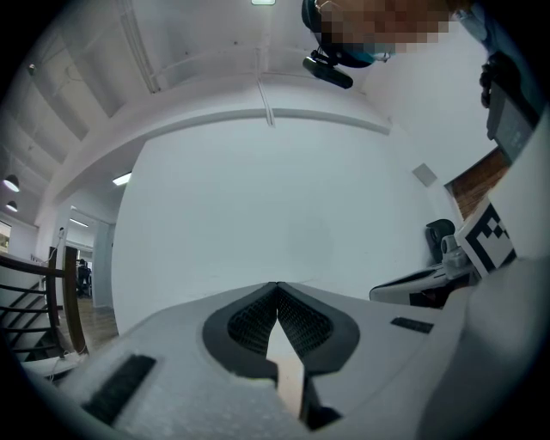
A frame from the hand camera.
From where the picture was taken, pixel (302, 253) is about 52 cm away.
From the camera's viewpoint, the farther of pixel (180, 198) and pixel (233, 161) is pixel (233, 161).
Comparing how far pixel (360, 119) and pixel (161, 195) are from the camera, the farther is pixel (360, 119).
